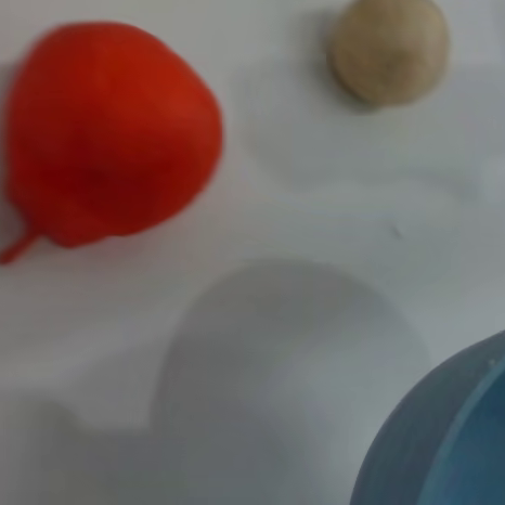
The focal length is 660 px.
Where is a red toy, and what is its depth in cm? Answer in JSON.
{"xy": [114, 131], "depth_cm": 22.5}
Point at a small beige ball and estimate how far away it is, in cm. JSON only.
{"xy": [388, 55], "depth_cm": 32.0}
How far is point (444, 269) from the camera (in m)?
0.33
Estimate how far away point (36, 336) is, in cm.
24.5
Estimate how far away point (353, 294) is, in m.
0.31
